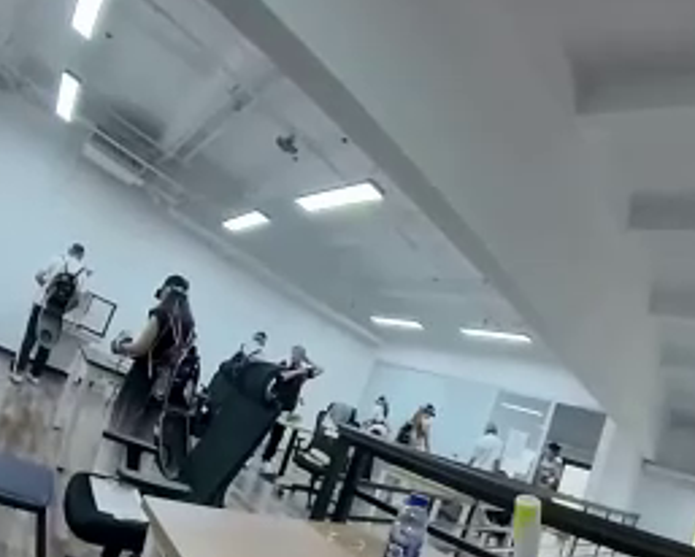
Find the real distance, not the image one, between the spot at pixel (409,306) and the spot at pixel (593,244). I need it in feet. 12.7 feet
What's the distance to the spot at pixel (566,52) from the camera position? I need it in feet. 8.4 feet
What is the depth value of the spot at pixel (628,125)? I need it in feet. 9.1 feet
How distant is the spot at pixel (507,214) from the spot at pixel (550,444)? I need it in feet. 13.1 feet
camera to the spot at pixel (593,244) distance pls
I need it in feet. 10.3 feet
